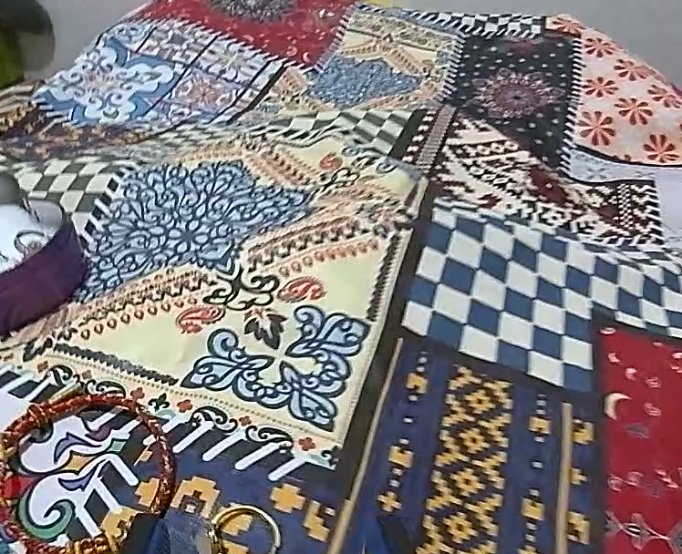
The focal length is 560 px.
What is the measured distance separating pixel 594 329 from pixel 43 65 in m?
1.891

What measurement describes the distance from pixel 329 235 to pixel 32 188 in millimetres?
206

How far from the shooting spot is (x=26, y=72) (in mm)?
1626

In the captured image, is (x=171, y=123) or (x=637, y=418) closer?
(x=637, y=418)

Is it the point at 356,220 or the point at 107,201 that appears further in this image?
the point at 107,201

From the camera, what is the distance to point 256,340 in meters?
0.195

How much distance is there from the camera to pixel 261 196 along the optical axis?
301mm

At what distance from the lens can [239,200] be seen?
0.974 ft

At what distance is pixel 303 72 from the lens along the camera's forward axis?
602 millimetres

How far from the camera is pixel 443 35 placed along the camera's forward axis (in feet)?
2.167

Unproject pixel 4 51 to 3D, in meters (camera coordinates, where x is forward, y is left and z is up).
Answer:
(1.469, 1.014, 0.782)

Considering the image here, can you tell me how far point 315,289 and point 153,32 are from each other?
50.0 centimetres

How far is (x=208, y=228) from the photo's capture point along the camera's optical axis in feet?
0.932

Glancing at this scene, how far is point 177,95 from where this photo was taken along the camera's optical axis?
1.756ft

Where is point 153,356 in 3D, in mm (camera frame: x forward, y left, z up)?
(184, 64, -26)

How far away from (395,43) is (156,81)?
0.954 feet

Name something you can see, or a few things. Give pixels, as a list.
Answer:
- gold ring [245, 537]
- red braided bracelet [83, 470]

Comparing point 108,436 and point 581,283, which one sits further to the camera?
point 581,283
